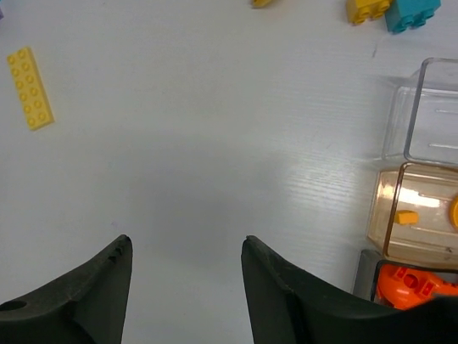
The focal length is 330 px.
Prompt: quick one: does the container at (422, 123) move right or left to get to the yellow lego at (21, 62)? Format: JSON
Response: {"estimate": "left"}

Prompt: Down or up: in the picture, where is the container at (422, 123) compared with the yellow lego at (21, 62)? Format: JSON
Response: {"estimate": "down"}

